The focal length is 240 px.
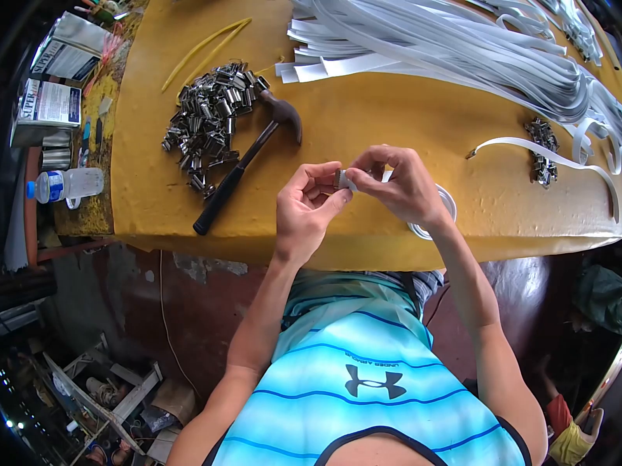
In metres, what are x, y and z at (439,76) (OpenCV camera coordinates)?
(0.203, -0.255, 0.282)

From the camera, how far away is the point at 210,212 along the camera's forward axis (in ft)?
1.17

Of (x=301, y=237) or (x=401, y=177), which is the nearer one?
(x=401, y=177)

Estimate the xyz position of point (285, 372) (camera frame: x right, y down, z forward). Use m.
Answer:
(-0.034, 0.175, 0.263)

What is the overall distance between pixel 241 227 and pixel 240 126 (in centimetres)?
16.2

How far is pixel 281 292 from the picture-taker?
0.32 meters

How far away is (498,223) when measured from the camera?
1.088 ft

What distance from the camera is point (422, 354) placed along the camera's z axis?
312 millimetres

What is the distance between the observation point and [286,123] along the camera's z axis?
318 mm

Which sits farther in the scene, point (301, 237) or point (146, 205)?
point (146, 205)

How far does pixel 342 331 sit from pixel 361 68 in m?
0.39

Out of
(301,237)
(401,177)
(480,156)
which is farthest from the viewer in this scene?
(480,156)

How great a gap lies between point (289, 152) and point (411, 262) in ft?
0.92

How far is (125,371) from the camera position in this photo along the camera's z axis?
1.29 metres

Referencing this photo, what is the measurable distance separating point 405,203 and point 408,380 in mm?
229

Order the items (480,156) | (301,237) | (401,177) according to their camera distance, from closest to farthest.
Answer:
(401,177), (301,237), (480,156)

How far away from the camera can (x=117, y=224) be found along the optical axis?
1.309 ft

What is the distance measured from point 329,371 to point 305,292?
21.8 cm

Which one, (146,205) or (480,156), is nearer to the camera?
(480,156)

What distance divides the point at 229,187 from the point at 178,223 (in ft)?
0.42

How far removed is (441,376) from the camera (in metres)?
0.25

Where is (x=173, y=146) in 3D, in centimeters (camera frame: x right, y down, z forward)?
(-24.3, -15.1, 35.0)

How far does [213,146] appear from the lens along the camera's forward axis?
1.101 ft
